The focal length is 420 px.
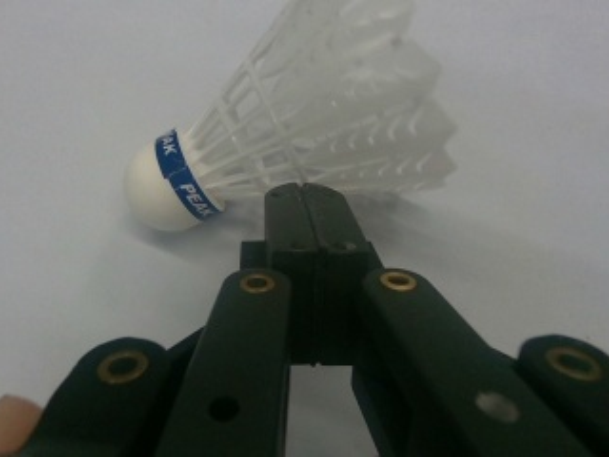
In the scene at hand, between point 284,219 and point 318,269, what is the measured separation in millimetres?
16

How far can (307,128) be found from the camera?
9.6cm

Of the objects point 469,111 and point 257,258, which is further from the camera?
point 469,111

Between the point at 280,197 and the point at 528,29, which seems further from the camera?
the point at 528,29

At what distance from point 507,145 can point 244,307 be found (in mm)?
115

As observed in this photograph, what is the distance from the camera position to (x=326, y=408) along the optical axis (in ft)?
0.36

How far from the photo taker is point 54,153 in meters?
0.13

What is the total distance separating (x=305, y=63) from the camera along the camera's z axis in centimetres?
9.1

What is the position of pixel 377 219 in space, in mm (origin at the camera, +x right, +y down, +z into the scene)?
(22, -3, 126)

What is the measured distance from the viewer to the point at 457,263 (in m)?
0.13

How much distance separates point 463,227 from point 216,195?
77 mm

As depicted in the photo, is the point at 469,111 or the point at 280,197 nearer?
the point at 280,197

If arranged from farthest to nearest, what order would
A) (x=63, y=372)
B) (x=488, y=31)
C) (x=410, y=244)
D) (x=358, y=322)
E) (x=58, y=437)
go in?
(x=488, y=31) → (x=410, y=244) → (x=63, y=372) → (x=358, y=322) → (x=58, y=437)

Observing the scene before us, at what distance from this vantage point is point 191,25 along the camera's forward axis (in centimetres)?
15.3

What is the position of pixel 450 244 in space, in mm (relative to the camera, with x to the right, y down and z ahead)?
(44, 5, 128)

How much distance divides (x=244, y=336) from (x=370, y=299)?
0.076ft

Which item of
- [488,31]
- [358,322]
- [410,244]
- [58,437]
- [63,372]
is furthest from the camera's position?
[488,31]

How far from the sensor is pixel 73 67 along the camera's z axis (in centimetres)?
14.3

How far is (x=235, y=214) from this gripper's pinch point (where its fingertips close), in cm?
2.2

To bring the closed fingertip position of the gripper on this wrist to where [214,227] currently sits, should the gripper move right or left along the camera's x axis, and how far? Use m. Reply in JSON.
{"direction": "left", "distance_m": 0.025}

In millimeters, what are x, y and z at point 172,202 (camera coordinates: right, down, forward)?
(-32, -6, 99)

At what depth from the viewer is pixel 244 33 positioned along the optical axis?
6.02 inches

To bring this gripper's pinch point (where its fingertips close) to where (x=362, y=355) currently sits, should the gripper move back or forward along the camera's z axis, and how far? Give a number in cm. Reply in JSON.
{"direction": "back", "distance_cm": 3.3}

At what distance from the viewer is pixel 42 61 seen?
14.3 centimetres

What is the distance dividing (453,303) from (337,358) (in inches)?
2.11

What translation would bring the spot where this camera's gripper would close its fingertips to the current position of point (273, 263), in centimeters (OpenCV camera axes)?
(-0.6, 0.0, -3.3)
